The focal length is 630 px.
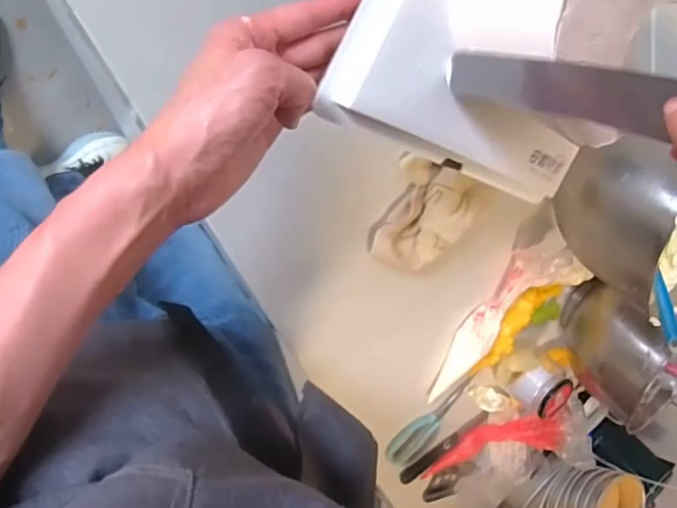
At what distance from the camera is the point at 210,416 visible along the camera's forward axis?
0.380 metres

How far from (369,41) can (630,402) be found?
74.5cm

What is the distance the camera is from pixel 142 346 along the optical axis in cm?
40.3

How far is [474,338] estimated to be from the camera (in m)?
0.842

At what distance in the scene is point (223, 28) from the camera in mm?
317

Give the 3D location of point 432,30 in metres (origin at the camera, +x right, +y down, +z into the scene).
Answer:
(0.058, -0.137, 0.365)

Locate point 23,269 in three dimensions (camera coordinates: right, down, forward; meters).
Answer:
(-0.147, 0.004, 0.268)

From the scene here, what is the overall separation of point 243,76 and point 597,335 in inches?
31.92

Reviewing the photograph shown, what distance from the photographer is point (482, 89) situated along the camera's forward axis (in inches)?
16.25

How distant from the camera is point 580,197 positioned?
668 mm

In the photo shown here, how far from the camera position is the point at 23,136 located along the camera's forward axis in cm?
110.3

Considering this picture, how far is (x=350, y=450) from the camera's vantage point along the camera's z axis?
1.594ft

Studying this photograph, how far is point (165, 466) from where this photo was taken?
10.46 inches

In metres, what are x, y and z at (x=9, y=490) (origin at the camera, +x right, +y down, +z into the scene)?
(-0.178, 0.124, 0.288)
